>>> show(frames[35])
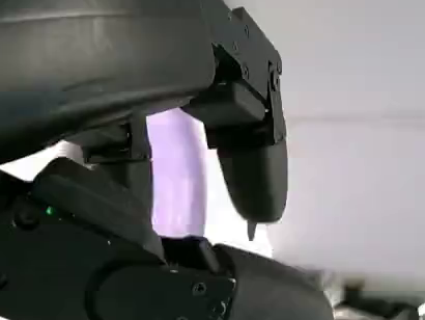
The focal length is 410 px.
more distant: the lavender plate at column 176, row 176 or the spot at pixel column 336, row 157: The spot at pixel column 336, row 157.
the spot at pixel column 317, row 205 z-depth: 740 millimetres.
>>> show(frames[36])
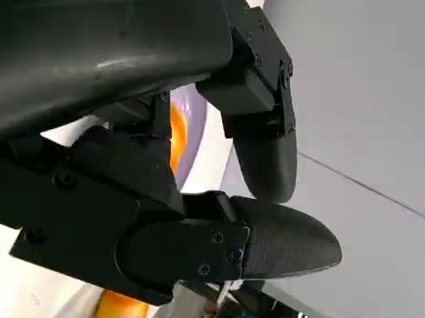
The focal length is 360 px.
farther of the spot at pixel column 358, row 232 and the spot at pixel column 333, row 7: The spot at pixel column 358, row 232.
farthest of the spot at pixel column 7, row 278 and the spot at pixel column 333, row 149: The spot at pixel column 333, row 149.
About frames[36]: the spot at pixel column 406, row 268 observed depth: 671 millimetres.
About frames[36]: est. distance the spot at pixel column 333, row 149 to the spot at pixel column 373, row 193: 112 millimetres.
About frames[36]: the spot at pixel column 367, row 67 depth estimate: 566 millimetres.
